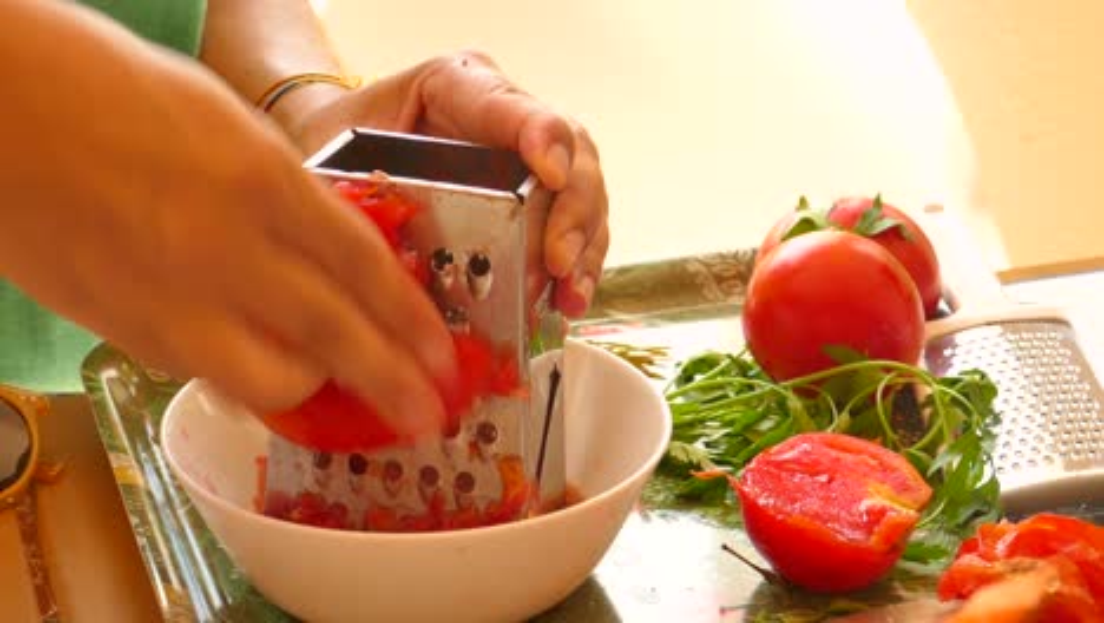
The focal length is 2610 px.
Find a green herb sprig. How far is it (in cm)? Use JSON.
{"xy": [848, 407], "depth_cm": 121.7}
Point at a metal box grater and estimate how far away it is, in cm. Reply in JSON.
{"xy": [472, 300], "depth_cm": 103.6}
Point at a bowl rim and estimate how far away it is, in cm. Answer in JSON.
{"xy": [425, 534], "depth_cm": 102.6}
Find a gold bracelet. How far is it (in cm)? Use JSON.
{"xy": [303, 83], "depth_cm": 138.8}
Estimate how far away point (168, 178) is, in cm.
77.1
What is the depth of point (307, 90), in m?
1.379
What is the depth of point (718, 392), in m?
1.257
